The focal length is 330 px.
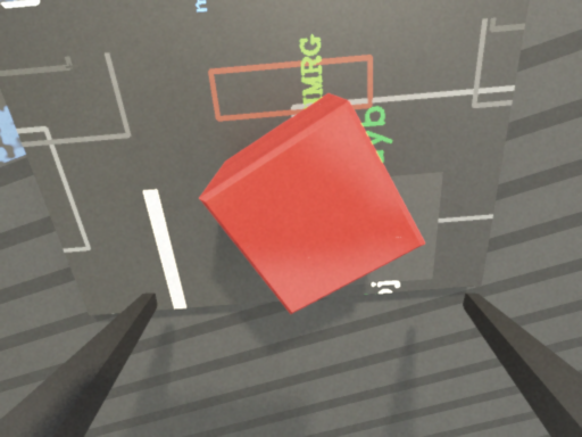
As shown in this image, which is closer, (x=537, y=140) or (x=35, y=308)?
(x=537, y=140)

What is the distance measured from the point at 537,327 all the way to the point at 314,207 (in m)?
0.152

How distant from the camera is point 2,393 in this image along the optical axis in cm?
17.6

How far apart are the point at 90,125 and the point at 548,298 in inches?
8.17

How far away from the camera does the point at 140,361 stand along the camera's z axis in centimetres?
16.9

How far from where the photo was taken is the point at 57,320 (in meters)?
0.158

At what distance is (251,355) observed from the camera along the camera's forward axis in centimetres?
16.9

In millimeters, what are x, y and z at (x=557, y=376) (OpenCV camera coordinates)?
(63, 37, 79)

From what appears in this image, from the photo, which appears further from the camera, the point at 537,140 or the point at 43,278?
the point at 43,278

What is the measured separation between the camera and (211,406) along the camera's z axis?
0.599ft

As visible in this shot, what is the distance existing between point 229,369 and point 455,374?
0.389 ft

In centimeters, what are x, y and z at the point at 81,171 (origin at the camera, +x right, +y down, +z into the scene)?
(-7.6, -1.7, 12.1)

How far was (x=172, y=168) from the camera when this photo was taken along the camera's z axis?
12.1 centimetres

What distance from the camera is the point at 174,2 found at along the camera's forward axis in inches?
3.99

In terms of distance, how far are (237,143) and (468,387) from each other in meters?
0.175

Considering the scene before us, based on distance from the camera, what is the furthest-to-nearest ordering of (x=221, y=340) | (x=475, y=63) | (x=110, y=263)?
(x=221, y=340) → (x=110, y=263) → (x=475, y=63)

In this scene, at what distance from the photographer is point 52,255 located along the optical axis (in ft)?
0.476
